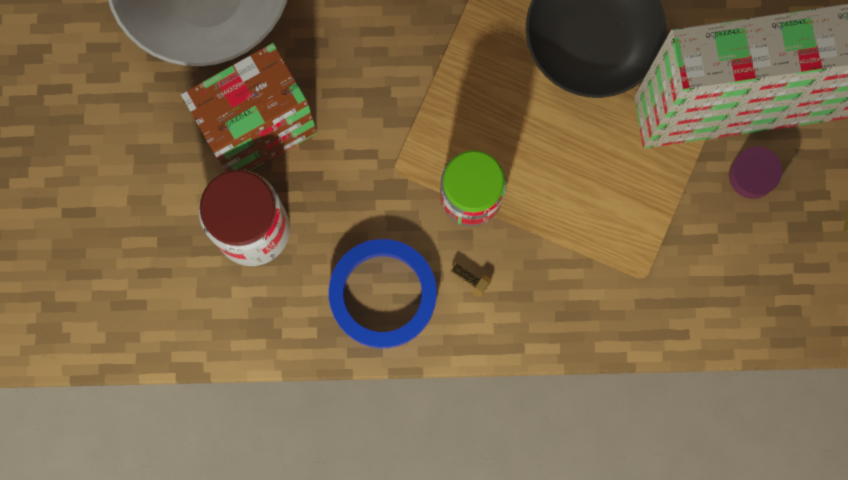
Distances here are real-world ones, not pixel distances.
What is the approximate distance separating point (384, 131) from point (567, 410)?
0.83 m

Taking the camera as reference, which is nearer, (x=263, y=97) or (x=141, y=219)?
(x=263, y=97)

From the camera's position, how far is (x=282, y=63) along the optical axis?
64.26 inches

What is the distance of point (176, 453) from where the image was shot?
2503 millimetres

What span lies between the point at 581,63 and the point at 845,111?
0.26 m

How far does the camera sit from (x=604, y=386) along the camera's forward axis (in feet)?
8.25

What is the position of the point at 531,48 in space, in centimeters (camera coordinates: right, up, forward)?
(10.4, 18.6, 176.5)

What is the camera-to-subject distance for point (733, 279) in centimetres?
176.9

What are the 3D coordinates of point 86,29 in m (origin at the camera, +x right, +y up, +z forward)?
(-0.334, 0.209, 1.801)

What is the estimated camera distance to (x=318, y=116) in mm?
1789

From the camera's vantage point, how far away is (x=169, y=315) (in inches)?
69.46

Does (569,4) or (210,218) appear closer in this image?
(210,218)

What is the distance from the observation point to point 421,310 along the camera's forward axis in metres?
1.74

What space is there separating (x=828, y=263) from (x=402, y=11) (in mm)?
486

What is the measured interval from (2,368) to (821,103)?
0.82 m

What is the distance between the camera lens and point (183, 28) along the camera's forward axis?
5.889ft
